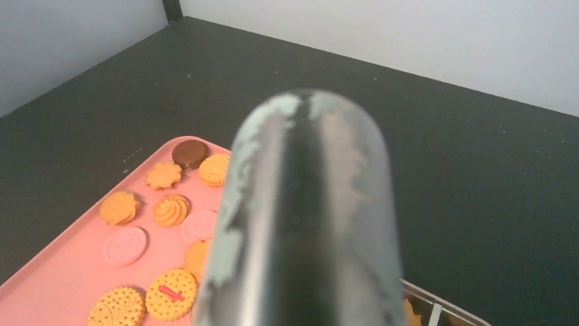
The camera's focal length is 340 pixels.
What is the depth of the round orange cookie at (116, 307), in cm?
30.8
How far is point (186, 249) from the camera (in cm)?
34.9
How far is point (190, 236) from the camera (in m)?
0.35
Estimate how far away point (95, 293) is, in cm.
31.8
